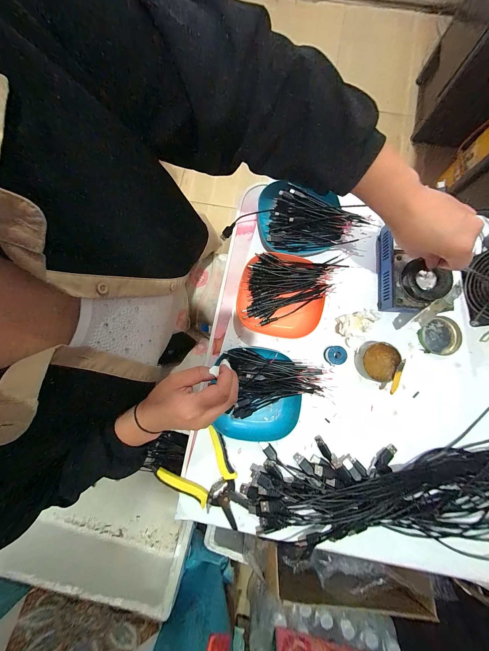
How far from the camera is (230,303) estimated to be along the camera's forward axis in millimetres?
391

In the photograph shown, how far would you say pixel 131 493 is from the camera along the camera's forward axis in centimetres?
72.3

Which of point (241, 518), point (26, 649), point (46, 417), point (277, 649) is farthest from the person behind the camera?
point (277, 649)

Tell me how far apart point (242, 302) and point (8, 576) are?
832 mm

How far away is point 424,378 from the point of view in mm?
375

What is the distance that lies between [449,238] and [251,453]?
396mm

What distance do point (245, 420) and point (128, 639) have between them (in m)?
0.557

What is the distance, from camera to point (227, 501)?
35.1cm

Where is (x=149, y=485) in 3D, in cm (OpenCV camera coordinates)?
(-30.8, 51.8, 73.7)

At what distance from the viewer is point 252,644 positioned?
624 mm

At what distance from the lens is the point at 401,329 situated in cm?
38.9

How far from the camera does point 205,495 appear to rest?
1.152ft

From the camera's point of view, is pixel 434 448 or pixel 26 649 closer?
pixel 434 448

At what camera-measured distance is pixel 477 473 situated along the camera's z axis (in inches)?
13.61

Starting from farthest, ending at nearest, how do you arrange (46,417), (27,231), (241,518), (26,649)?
(26,649) > (241,518) > (46,417) > (27,231)

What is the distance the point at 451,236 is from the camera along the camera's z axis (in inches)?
9.87

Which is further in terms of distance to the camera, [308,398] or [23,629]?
[23,629]

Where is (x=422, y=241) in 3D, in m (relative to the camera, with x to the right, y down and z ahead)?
(0.211, -0.101, 0.265)

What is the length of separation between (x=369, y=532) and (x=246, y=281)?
0.453 m

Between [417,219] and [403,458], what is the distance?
0.353m

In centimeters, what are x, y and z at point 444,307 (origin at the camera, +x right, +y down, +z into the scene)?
(30.9, -2.9, 34.6)

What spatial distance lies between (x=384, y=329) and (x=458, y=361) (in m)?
0.129

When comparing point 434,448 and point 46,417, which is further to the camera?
point 434,448
